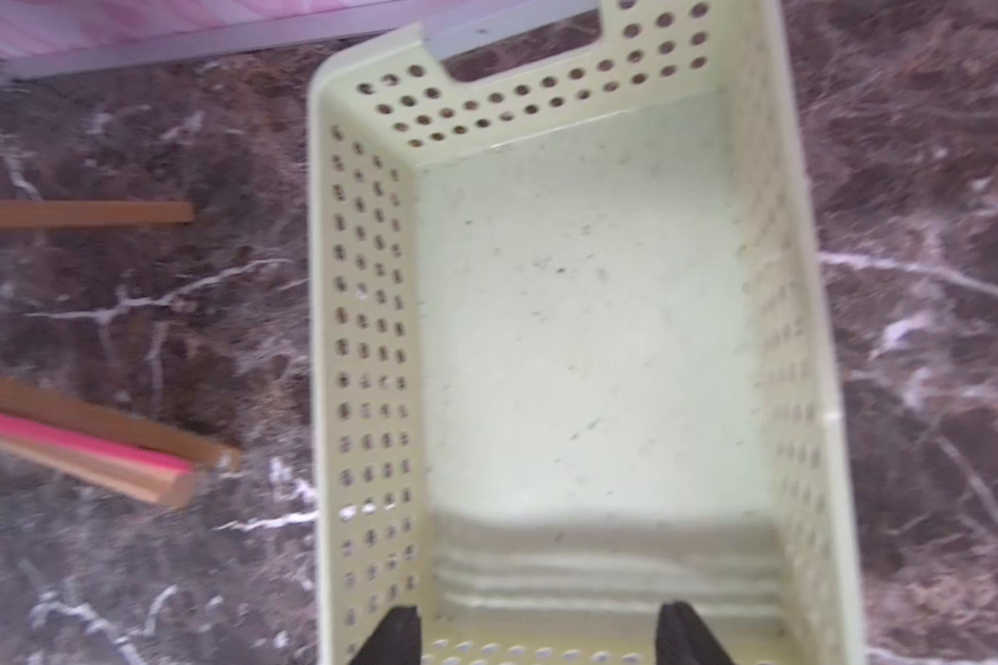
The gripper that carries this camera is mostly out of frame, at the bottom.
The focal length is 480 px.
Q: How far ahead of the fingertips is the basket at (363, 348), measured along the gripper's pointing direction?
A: 16.8 centimeters forward.
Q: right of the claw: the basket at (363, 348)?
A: No
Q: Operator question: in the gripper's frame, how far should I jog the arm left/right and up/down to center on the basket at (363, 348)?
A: 9.1 centimeters left, 2.1 centimeters down.
